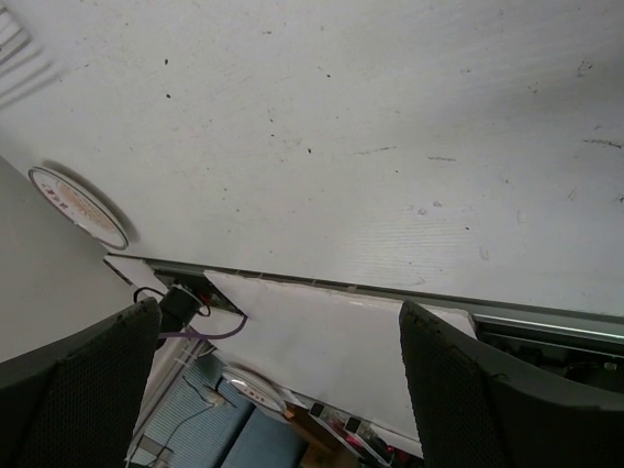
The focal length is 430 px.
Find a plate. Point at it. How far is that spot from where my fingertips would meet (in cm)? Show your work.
Where the fingertips would meet: at (278, 307), depth ~ 14.9 cm
Plate: at (60, 186), depth ~ 65.8 cm
Ahead = object depth - fingertip depth = 65.8 - 14.9 = 50.9 cm
Right of the fingertips ~ -35.7 cm
Down from the fingertips ~ -12.9 cm
Straight-line distance = sqrt(ahead**2 + right**2 + down**2) = sqrt(50.9**2 + (-35.7)**2 + (-12.9)**2) = 63.5 cm
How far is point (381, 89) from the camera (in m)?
0.238
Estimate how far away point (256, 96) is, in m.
0.294
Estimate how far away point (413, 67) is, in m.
0.218
